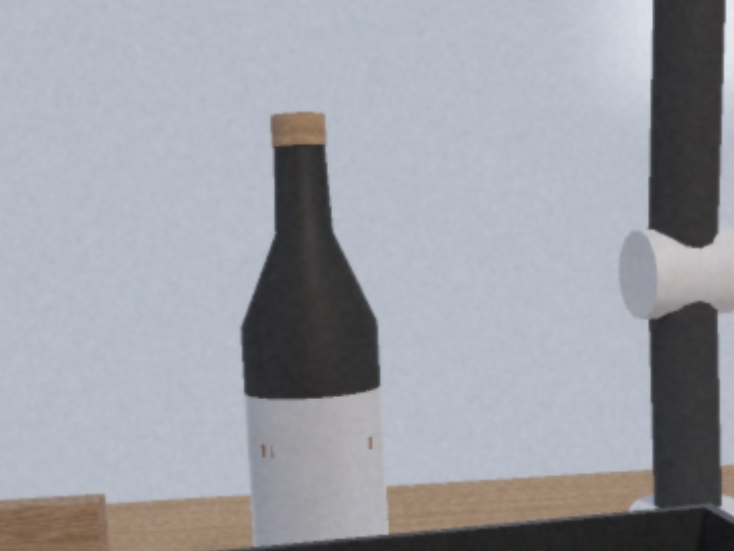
Question: How far away from the viewer does the bottle at column 312, row 364 sit? Use cm. No need to be exact. Answer in JSON.
Answer: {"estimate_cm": 58}

Question: What's the distance to pixel column 17, row 511 from the camera position? Use cm. No need to be exact. Answer in JSON.
Answer: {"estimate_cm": 230}

Question: What's the z-distance of pixel column 326, row 389 from the camera? Use cm. No need to be exact. Answer in JSON.
Answer: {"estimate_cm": 58}

Question: Quick one: depth of pixel column 714, row 541? Use cm. No need to be exact. Answer in JSON.
Answer: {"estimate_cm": 43}

Question: Depth comparison between pixel column 312, row 340 and pixel column 698, row 291: which is farther? Answer in JSON.
Answer: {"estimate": "pixel column 698, row 291"}

Question: Which of pixel column 358, row 525 or pixel column 72, row 537 is the shorter distance from the camera? Answer in JSON.
Answer: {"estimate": "pixel column 358, row 525"}

Question: what is distance between pixel column 17, row 511 and pixel column 312, row 340
Use cm. No need to be exact. Answer in JSON.
Answer: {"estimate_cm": 191}

